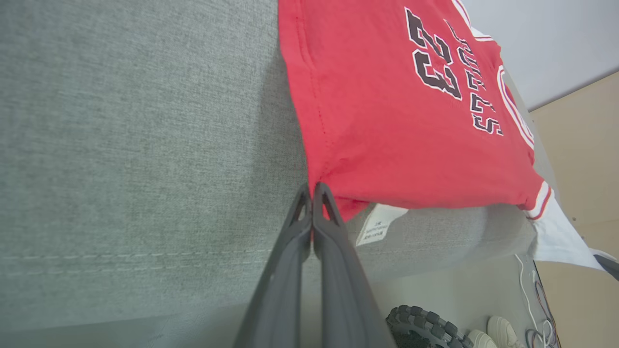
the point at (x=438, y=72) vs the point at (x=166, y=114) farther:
point at (x=438, y=72)
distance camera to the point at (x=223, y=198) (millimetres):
127
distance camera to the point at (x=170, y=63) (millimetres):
121
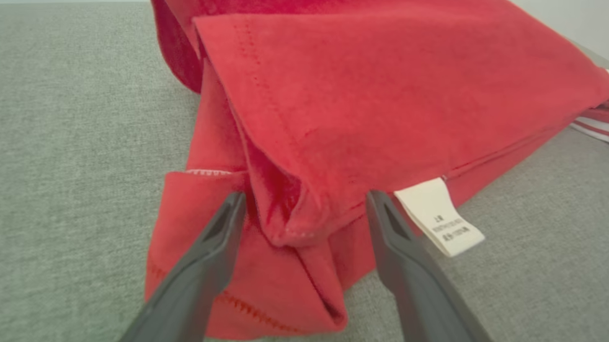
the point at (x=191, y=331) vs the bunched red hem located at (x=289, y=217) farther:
bunched red hem located at (x=289, y=217)
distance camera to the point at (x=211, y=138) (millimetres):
111
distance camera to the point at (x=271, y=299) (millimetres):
95
